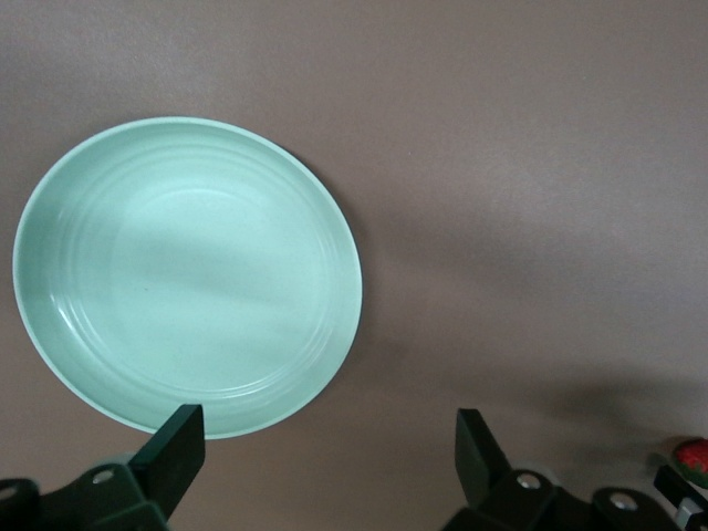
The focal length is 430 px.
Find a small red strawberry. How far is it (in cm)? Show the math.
Location: (689, 456)
Opposite edges: (690, 440), (690, 480)
Apparent size = 480 − 440 = 40 px
Physical size ≈ 3.0 cm
Distance = focal length × physical size / apparent size = 430 × 3.0 / 40 = 32.2 cm
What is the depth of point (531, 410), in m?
0.33
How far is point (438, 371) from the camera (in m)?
0.31
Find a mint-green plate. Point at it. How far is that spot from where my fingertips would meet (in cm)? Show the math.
Where the fingertips would meet: at (330, 432), depth ≈ 16.4 cm
Mint-green plate: at (188, 271), depth ≈ 27.1 cm
Forward = object depth − fingertip depth = 27.1 − 16.4 = 10.7 cm
Right of the fingertips ≈ -9.7 cm
Down from the fingertips ≈ -6.1 cm
Distance = √(forward² + right² + down²) = √(10.7² + (-9.7)² + (-6.1)²) = 15.7 cm
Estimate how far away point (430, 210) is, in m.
0.28
